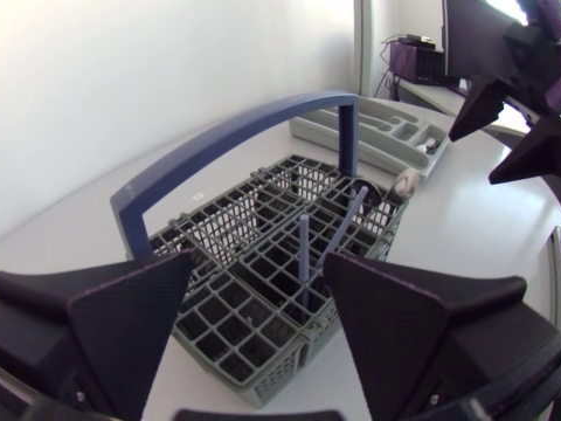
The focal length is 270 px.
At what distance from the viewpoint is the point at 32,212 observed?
411mm

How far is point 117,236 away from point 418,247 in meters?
0.467

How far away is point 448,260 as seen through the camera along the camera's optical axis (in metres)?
0.318

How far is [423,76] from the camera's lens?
3.615 ft

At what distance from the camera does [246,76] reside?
0.762m

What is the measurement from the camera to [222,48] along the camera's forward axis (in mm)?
648

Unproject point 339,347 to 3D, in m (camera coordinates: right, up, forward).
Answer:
(0.063, -0.143, 0.245)

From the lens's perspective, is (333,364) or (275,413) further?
(333,364)

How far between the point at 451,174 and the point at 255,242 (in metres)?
0.490

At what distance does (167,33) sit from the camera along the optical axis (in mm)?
505

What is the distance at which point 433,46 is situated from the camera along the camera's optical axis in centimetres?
102.9

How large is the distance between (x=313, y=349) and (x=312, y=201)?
0.435 feet

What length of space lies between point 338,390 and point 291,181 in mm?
214

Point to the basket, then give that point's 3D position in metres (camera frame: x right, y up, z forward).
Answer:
[234,216], at (-0.040, -0.006, 0.228)

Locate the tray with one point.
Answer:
(368,122)

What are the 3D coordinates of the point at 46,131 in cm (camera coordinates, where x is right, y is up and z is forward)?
(-49.8, 16.0, 38.2)

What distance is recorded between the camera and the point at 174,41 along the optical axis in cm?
53.0

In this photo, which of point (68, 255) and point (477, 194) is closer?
point (68, 255)

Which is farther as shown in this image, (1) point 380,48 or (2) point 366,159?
(1) point 380,48
